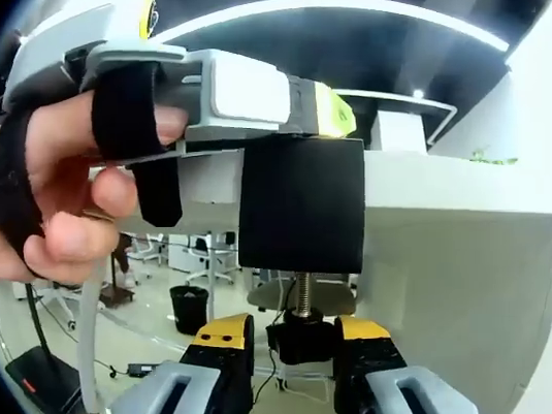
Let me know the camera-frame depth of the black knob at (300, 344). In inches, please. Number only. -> 3.4
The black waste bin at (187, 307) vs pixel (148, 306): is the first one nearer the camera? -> yes
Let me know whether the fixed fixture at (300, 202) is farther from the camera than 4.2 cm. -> yes
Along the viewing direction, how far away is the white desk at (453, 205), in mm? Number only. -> 70
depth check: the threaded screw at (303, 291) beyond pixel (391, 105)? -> no
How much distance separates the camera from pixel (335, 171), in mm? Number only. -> 80
